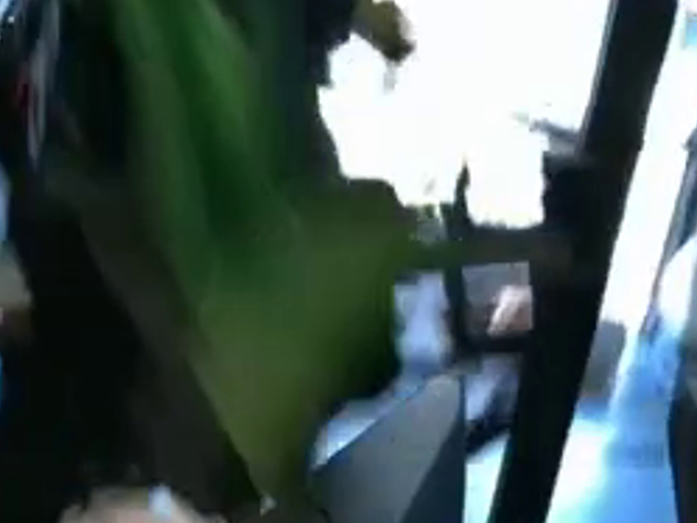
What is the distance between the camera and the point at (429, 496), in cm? 7.7 cm
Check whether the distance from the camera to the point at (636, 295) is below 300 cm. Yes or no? no
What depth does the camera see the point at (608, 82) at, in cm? 54.4 cm
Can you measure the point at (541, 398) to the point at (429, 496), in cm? 56.4 cm
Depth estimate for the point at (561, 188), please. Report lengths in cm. 56.8 cm
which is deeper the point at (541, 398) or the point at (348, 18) the point at (541, 398)
